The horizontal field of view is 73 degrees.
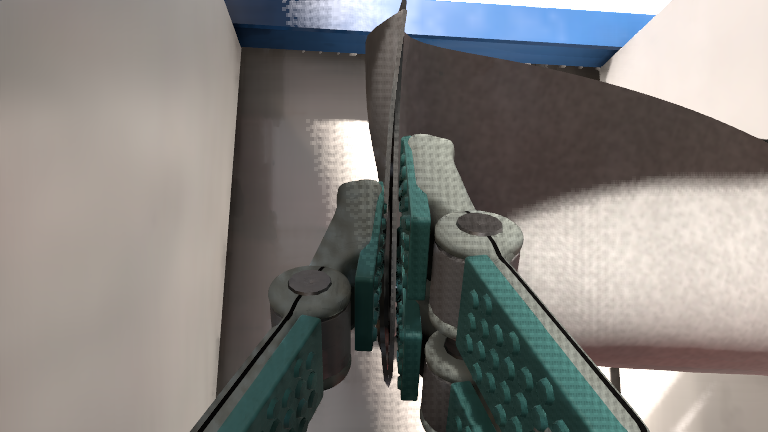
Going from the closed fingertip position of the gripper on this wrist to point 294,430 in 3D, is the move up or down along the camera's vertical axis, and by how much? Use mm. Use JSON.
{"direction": "down", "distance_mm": 27}

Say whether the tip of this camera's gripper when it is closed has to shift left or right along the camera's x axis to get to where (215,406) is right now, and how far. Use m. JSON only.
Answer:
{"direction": "left", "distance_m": 0.024}

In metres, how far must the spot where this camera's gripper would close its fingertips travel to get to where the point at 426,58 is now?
0.06

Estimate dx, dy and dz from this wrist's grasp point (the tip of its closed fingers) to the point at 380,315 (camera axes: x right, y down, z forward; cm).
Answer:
(-0.3, 1.9, 0.1)

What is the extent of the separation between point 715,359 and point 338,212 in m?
0.15

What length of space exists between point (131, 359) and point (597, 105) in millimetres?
208

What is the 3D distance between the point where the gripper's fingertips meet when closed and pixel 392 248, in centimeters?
0.5

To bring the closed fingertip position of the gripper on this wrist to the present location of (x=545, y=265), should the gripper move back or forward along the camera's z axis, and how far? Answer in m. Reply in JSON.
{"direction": "forward", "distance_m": 0.041}

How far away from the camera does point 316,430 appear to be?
412 millimetres

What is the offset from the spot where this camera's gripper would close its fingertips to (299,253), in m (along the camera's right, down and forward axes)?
(-0.072, 0.025, 0.307)

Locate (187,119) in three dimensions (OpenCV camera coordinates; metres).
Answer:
(-0.110, -0.054, 0.293)

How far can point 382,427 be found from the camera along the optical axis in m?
0.42

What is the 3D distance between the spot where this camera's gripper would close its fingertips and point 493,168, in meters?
0.06

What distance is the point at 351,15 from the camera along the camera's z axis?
1.375 feet

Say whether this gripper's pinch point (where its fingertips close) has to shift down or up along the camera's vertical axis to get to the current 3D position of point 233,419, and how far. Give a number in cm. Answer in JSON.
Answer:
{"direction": "down", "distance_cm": 2.0}

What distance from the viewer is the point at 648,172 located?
16.8 centimetres

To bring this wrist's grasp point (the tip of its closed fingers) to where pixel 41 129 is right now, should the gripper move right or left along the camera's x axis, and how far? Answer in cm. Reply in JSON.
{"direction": "left", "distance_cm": 10.1}

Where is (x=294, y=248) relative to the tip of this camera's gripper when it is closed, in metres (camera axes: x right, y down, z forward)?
(-0.077, 0.021, 0.307)

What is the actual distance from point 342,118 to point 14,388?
0.35 metres

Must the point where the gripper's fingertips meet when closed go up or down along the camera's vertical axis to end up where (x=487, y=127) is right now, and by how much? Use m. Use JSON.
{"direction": "up", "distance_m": 0.034}
